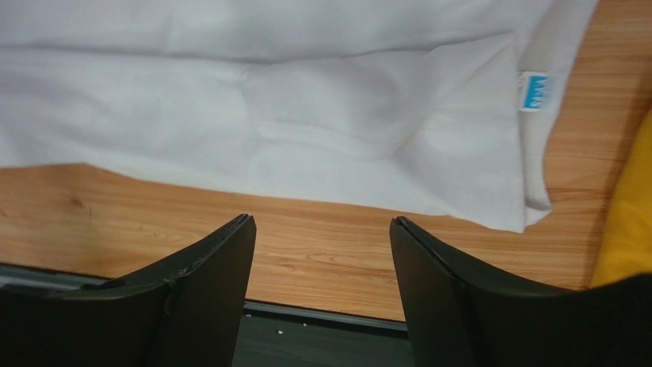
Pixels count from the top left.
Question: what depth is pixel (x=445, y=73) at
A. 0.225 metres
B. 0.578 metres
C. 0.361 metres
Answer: A

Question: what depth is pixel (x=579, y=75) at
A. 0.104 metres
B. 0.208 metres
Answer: B

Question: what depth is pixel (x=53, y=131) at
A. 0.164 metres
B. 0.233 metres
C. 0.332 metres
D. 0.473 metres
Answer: C

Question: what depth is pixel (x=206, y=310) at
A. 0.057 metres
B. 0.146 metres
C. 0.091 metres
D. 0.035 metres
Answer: C

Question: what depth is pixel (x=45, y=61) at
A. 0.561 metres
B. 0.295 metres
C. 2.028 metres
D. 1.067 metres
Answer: B

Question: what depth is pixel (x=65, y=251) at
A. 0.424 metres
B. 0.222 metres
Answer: A

